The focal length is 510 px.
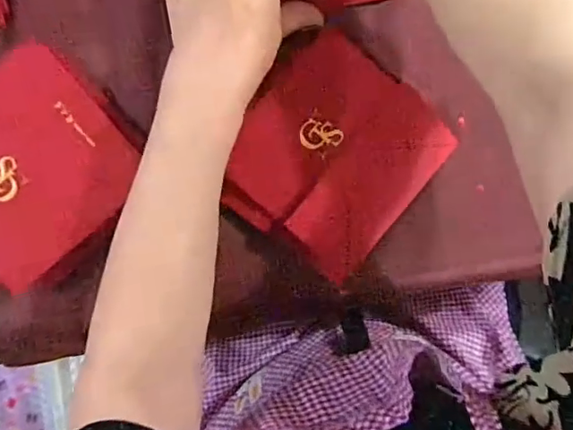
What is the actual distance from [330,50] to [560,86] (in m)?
0.183

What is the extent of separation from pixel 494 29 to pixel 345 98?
0.138 meters

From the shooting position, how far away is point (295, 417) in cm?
35.3

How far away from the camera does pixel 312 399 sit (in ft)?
1.223

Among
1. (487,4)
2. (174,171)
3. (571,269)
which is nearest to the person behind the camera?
(571,269)

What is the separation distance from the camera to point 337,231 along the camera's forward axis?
0.417 meters

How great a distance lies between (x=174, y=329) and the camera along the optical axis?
0.340m

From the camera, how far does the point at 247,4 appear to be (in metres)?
0.343

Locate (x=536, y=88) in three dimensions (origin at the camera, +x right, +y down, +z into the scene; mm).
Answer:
(139, -70, 279)

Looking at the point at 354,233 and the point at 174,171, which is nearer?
the point at 174,171

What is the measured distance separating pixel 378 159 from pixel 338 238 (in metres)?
0.071

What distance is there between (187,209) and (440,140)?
0.670 ft

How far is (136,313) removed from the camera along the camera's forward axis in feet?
1.084

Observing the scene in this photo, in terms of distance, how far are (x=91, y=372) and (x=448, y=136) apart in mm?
304

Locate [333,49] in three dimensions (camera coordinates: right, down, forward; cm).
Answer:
(3.7, -12.9, 40.1)

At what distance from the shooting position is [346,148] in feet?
1.351

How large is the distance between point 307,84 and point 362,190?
9.5cm

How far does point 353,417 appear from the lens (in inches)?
13.33

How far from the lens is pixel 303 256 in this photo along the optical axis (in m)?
0.416

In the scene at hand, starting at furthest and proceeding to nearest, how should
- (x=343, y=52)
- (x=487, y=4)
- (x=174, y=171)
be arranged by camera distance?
(x=343, y=52) → (x=174, y=171) → (x=487, y=4)

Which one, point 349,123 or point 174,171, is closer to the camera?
point 174,171

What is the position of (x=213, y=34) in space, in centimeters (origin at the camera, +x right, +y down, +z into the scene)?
(-4.7, -11.8, 33.7)
